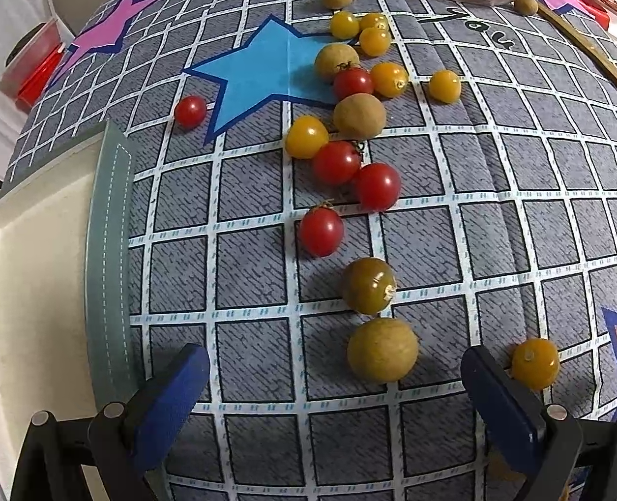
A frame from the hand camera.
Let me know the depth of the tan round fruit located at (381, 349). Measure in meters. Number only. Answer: 0.105
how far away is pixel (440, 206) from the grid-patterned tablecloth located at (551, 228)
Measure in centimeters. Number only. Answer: 6.8
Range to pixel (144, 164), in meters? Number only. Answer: 0.168
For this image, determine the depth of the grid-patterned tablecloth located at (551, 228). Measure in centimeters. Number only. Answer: 12.4
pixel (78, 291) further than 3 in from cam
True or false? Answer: True
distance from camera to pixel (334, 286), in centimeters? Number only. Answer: 13.2
